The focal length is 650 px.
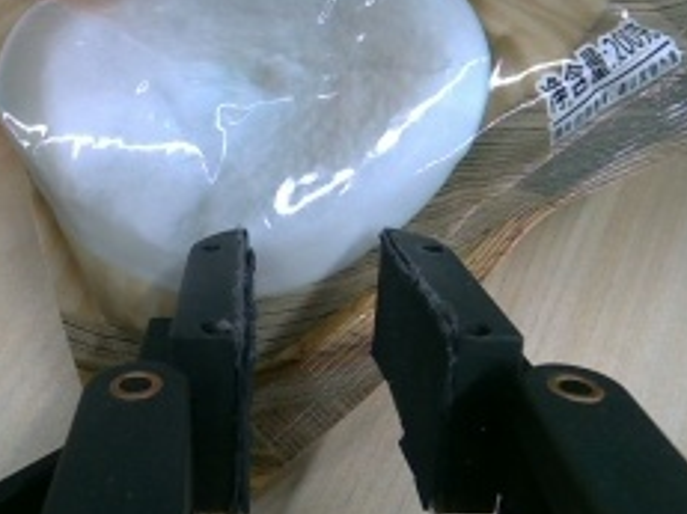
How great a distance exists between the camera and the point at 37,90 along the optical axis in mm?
108

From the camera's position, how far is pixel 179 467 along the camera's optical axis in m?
0.054

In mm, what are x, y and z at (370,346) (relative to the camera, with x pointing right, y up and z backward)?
(4, -14, -106)

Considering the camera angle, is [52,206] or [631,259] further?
[631,259]

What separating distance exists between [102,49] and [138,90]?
0.044ft

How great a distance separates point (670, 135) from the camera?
0.441 feet

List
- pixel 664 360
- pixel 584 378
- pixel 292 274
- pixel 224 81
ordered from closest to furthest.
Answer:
pixel 584 378 < pixel 292 274 < pixel 224 81 < pixel 664 360

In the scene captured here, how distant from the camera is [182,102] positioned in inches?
4.42

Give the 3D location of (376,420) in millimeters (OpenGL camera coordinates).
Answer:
(6, -31, -125)

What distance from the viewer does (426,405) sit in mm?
78

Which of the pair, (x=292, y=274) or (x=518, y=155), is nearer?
(x=292, y=274)

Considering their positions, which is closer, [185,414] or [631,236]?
[185,414]

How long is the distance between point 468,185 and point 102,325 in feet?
0.226

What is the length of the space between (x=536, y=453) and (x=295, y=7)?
96 millimetres

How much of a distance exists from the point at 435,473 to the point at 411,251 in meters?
0.030

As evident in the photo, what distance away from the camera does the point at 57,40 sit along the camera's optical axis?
0.379 ft

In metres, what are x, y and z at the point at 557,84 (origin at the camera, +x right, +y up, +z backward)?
(0.039, 0.032, -0.124)

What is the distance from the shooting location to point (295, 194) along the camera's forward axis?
107 mm

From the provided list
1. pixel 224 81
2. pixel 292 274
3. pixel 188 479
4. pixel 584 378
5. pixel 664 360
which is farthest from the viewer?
pixel 664 360

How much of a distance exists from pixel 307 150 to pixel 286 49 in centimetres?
2.5

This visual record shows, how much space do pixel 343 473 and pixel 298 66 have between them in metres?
0.076

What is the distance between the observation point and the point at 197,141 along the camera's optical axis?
10.9cm

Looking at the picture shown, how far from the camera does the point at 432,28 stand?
12.2cm
